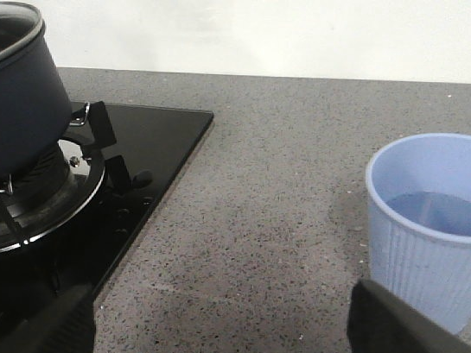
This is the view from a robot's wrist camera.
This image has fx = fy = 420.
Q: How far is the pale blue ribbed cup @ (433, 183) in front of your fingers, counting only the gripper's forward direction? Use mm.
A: Looks like 130 mm.
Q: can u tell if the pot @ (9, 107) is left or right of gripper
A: I'm going with left.
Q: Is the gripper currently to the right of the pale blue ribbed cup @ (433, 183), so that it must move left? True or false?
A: False.
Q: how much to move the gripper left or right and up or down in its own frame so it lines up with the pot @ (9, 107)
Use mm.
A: The gripper should go 154 mm left and 24 mm up.
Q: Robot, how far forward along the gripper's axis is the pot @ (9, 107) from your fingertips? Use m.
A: Approximately 0.214 m.
